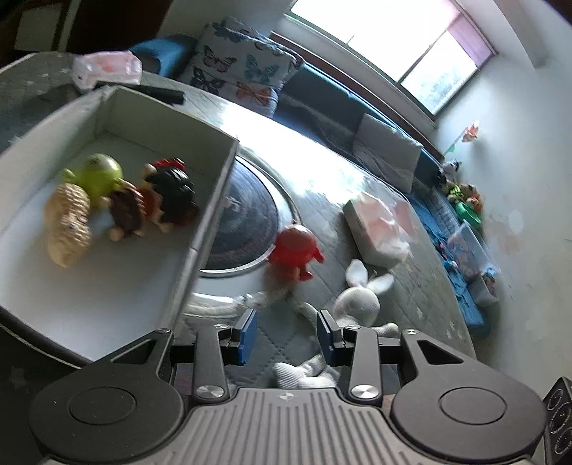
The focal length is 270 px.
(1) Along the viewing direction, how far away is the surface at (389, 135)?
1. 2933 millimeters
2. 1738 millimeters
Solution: 2.
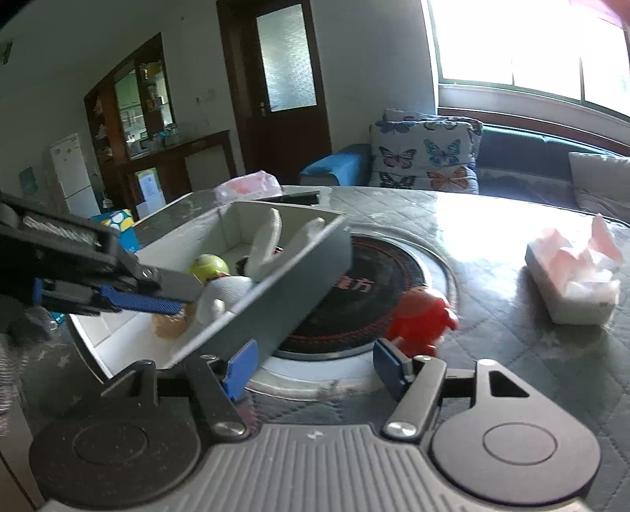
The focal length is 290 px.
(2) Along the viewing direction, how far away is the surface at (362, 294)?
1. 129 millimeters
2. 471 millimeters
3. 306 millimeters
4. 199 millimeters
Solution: 3.
